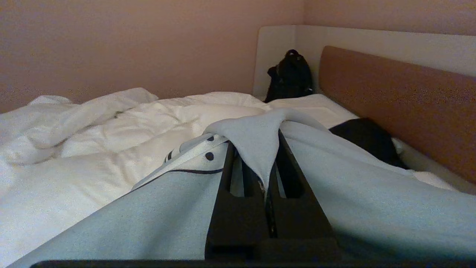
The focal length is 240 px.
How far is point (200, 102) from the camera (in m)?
1.593
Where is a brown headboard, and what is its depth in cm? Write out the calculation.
Pixel: (401, 100)
Edge pixels: (390, 132), (429, 67)
Apparent size = sqrt((429 - 390)^2 + (132 - 67)^2) = 76 px
Actual size: about 30.0 cm
Distance = focal length * actual size / apparent size = 240 * 30.0 / 76 = 94.7 cm
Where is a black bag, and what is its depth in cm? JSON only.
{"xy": [291, 76], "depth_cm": 175.5}
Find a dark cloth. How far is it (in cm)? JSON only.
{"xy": [366, 137], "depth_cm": 110.1}
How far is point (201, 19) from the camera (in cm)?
194.9
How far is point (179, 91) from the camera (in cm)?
216.4
